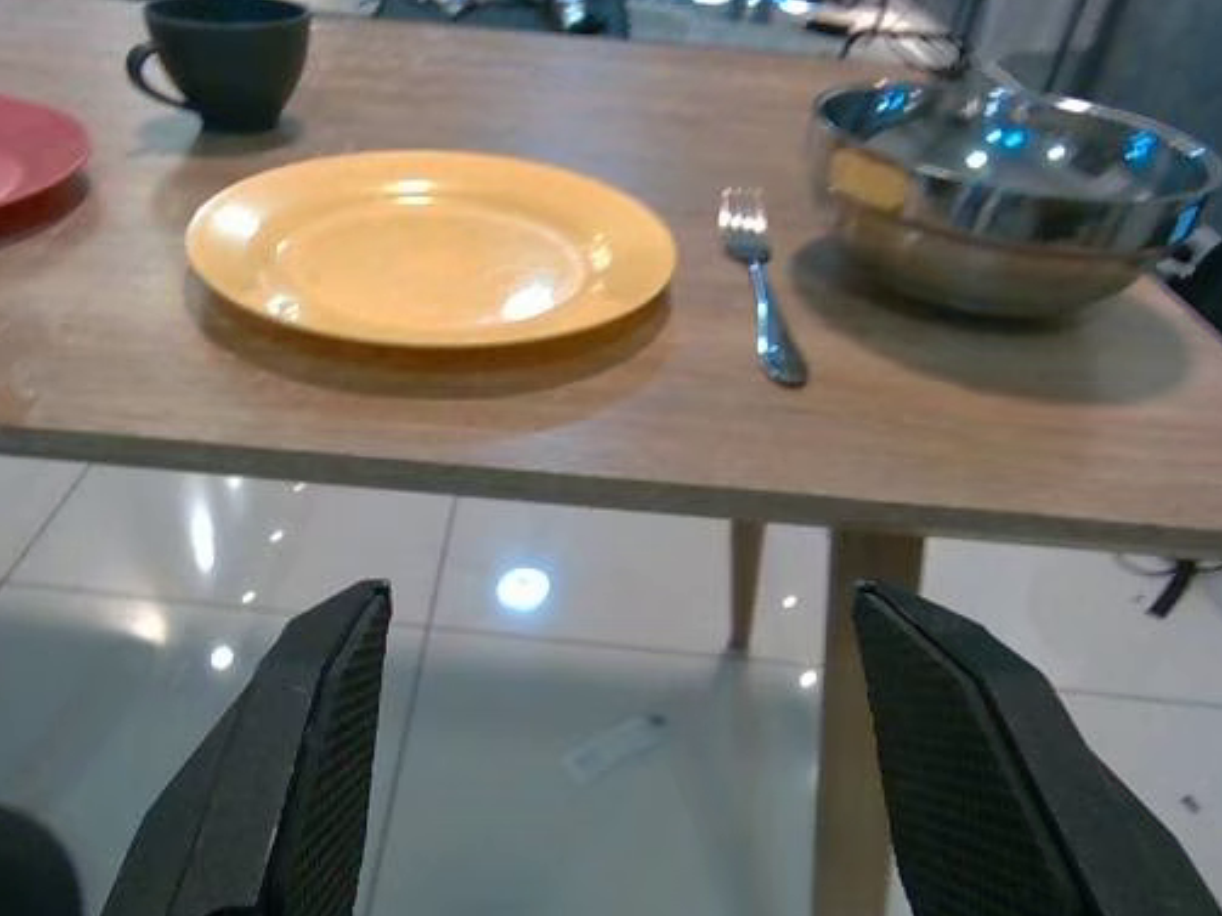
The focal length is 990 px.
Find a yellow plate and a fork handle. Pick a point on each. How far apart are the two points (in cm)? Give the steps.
Yellow plate: pixel (421, 249), depth ~ 44.2 cm
Fork handle: pixel (783, 363), depth ~ 37.2 cm
Offset across the image ~ 15.6 cm
Depth offset = 44.2 - 37.2 = 7.0 cm
Straight-line distance = sqrt(offset across the image**2 + depth offset**2) = sqrt(15.6**2 + 7.0**2) = 17.1 cm
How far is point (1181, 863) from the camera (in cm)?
6.6
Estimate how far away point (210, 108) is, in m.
0.554
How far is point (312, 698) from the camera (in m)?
0.078
